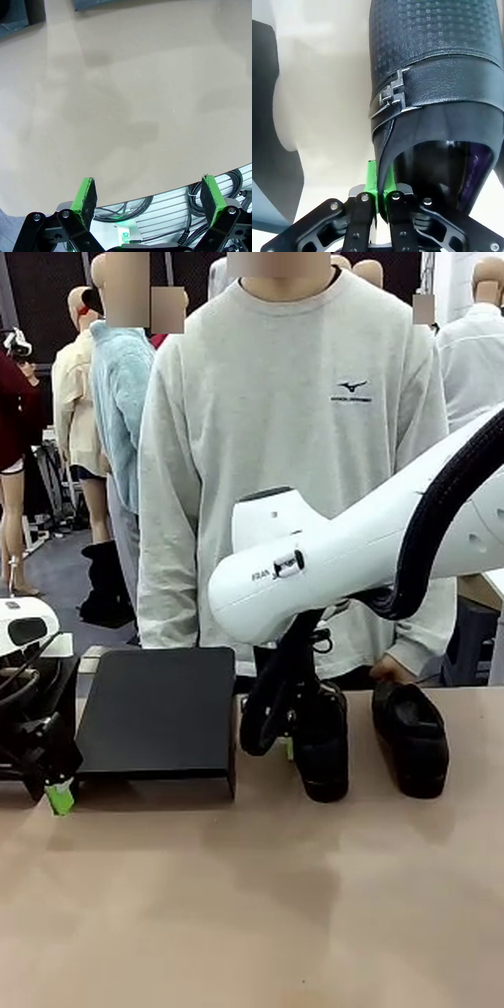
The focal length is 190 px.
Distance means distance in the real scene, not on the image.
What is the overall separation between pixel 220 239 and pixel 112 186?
10.08 inches

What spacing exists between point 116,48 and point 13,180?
28.9cm

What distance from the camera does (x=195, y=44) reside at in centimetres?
24.5

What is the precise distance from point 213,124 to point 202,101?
4.4 centimetres

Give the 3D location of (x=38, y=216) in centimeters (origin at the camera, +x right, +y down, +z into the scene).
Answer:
(-5.1, 5.1, 9.5)

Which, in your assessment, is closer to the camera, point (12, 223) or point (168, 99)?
point (168, 99)

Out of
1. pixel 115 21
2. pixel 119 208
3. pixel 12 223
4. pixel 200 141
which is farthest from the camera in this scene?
pixel 12 223

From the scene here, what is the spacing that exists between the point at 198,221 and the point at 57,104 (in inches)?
21.14

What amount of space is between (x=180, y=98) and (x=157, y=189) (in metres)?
0.16

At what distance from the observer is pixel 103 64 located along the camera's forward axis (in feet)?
0.82

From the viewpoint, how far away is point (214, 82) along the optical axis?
264 millimetres

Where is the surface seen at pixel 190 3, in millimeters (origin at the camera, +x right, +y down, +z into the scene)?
(86, -172, 225)

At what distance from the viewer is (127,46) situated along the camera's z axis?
0.804 feet

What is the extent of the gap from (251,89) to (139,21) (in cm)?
20.7

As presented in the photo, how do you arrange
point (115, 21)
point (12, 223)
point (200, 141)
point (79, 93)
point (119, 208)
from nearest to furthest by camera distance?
1. point (115, 21)
2. point (79, 93)
3. point (200, 141)
4. point (119, 208)
5. point (12, 223)

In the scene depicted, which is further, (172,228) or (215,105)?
(172,228)

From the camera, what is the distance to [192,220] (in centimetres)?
53.2

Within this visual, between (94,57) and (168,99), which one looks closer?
(94,57)

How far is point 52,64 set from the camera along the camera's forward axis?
0.25m

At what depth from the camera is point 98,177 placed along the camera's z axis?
309 millimetres

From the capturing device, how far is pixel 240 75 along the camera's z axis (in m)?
0.26

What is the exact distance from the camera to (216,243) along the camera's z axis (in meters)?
0.07

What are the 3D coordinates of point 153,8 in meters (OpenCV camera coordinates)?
(0.034, -0.159, 0.227)
